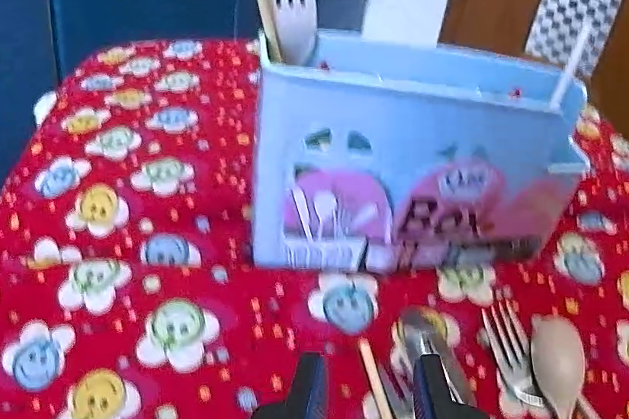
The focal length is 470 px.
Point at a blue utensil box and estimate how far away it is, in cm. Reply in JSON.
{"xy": [409, 151], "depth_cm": 21.4}
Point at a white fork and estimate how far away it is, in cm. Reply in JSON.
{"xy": [292, 6], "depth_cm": 21.1}
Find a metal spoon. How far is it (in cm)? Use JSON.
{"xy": [424, 341], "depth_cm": 22.9}
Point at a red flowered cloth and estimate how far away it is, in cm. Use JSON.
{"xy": [96, 334], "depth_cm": 19.7}
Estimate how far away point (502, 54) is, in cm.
149.3
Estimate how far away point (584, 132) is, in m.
0.454
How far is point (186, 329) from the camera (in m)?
0.211
